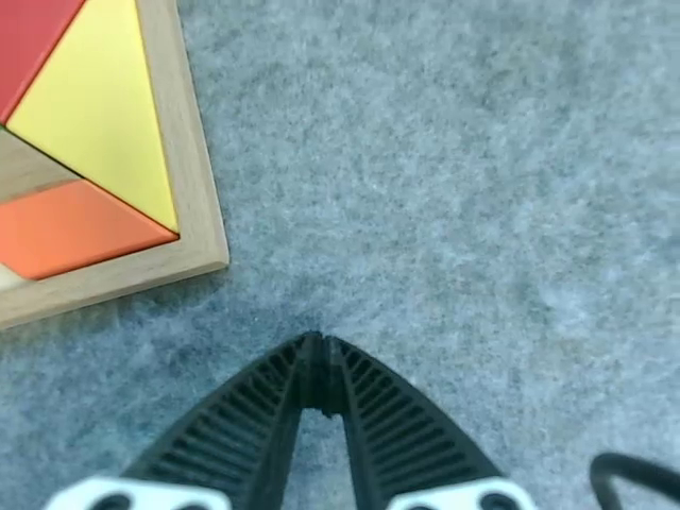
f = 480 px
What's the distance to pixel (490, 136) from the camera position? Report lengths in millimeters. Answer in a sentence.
Its depth is about 140 mm.
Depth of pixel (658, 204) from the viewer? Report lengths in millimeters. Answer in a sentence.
That's 132 mm.
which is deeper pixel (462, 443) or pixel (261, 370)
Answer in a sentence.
It would be pixel (261, 370).
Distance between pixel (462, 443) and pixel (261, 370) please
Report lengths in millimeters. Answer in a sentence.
The distance is about 48 mm.
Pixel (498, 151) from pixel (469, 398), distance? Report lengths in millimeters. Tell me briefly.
71 mm
